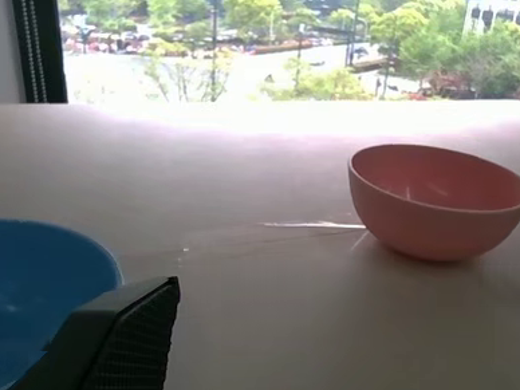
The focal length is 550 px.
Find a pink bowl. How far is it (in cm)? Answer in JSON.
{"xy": [448, 216], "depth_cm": 33.1}
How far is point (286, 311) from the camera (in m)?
0.30
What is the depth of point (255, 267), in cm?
33.9
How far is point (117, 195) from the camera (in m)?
0.42
